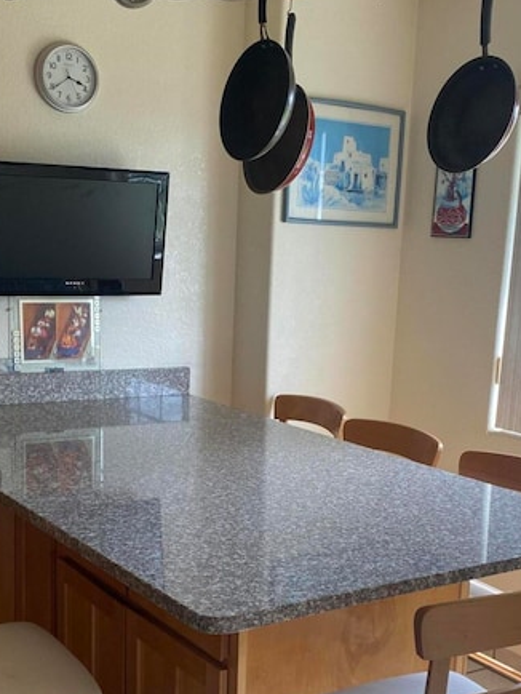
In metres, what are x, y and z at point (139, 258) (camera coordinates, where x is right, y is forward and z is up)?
(-0.41, 3.58, 0.30)

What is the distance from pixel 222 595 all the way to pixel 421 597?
27.6 inches

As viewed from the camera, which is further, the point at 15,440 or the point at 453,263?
the point at 453,263

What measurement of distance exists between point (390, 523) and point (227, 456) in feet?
2.35

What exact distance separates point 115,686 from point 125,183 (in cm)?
179

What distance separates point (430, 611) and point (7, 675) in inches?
37.3

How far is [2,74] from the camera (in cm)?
340

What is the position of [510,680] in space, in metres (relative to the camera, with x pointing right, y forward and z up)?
(0.69, 2.70, -0.91)

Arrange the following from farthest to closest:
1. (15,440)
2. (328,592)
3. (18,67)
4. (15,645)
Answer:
(18,67) > (15,440) > (15,645) > (328,592)

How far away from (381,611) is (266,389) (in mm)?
1773

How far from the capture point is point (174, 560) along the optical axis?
5.89ft

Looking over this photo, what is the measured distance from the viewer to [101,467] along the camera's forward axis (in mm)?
2515

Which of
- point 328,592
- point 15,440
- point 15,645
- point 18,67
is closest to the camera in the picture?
point 328,592

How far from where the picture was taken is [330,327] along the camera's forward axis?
3948mm

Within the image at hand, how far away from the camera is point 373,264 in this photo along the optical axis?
4041 mm

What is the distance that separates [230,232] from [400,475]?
1632 millimetres

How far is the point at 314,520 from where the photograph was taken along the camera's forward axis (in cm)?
210

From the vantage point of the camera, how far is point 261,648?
193cm

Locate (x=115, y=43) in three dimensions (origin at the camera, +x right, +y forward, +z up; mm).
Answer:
(-485, 3602, 1007)

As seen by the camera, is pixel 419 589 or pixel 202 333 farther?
pixel 202 333

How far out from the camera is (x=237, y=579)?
1714 millimetres

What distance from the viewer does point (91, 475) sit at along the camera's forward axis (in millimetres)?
2424

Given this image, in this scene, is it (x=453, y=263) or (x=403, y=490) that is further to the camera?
(x=453, y=263)
